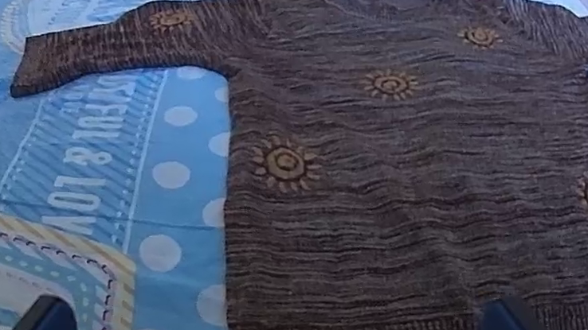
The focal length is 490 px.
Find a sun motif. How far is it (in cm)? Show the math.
Position in the image: (281, 161)
Edges: (254, 153), (317, 180)
Span in the image = √((317 - 254)² + (180 - 153)²) = 69 px
Actual span ≈ 5.4 cm
Depth = focal length · actual span / span in the image = 490 · 5.4 / 69 = 38.3 cm
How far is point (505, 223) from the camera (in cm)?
32.8
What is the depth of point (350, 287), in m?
0.31
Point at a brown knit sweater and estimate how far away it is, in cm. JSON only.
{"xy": [432, 154], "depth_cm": 37.6}
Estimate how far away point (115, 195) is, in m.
0.36
